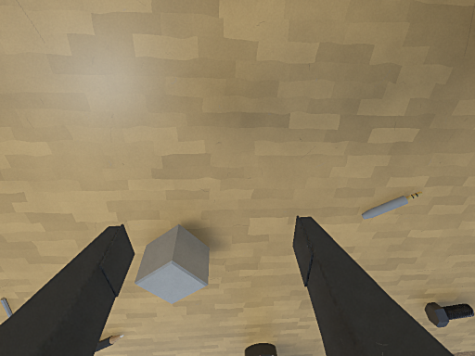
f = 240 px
Query: How far from the tips of my gripper is the plug, in cm?
Result: 18.2
Query: find the forward offset of the pencil from the fingertips along the gripper's pointing direction
Answer in cm.
Result: 7.8
Query: Relative to my fingertips, how far to the side is the bolt, in cm? Count right as positive.
Result: 28.6
Query: The driver bit, left or right of the fingertips, and how much, in cm? Count right as positive.
Result: -23.5
Query: Does the end effector need a leftward or rightward shift to align with the block?
Result: left
